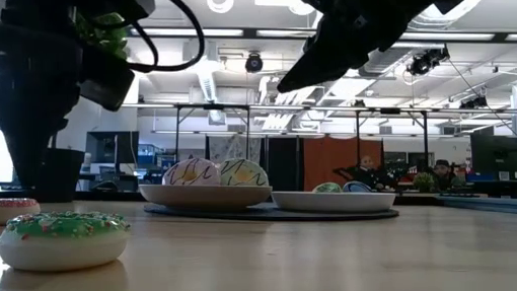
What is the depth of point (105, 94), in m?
0.327
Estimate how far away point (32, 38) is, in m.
0.218
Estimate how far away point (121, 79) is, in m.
0.316
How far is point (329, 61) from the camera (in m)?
0.337
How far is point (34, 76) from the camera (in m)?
0.256
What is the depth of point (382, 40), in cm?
28.0
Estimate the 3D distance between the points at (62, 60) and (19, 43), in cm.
2.6
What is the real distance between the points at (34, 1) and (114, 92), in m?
0.098
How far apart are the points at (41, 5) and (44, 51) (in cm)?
10.0
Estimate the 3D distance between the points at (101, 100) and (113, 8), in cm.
9.1
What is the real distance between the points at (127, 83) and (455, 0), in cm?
35.6
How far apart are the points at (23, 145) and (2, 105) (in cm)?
3.3
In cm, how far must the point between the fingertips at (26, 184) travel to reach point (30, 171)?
1.8
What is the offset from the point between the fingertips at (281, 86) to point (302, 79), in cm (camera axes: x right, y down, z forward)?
1.9, -0.2, -2.5
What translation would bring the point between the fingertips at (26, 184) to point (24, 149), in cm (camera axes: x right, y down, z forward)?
0.7, -2.9, -1.3
